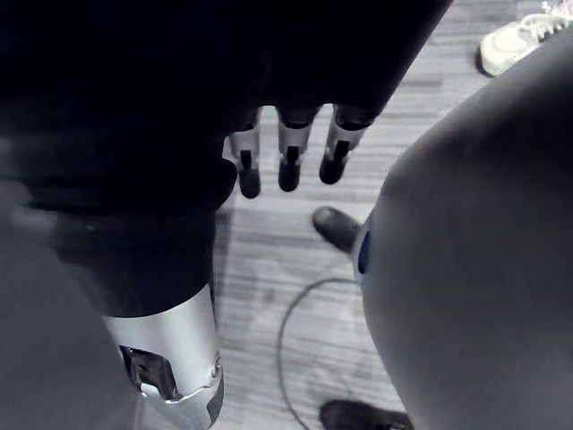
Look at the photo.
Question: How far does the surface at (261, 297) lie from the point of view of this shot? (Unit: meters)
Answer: Approximately 0.593 m.

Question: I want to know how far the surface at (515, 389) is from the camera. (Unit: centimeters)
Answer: Approximately 7.7 cm.

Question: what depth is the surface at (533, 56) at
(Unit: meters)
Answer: Approximately 0.086 m.

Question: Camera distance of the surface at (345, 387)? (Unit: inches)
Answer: Approximately 21.1 in.

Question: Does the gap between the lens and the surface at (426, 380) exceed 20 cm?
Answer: No.

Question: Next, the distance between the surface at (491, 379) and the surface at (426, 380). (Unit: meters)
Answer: Approximately 0.027 m.

